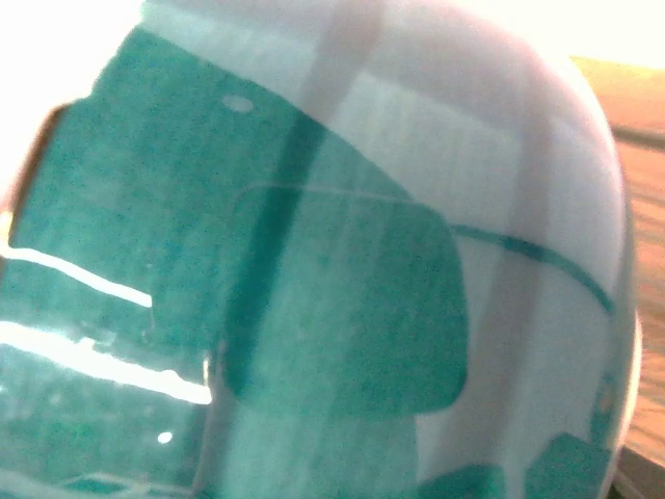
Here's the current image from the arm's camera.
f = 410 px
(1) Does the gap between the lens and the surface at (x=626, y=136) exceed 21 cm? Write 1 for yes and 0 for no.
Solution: 1
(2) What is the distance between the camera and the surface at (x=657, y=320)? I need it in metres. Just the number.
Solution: 0.272
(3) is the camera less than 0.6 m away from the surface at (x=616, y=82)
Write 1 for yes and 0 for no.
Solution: 1
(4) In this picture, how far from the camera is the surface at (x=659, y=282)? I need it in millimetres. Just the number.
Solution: 283
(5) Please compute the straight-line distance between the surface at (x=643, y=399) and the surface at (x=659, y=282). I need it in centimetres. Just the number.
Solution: 8.5
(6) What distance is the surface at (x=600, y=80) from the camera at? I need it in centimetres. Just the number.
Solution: 38.2
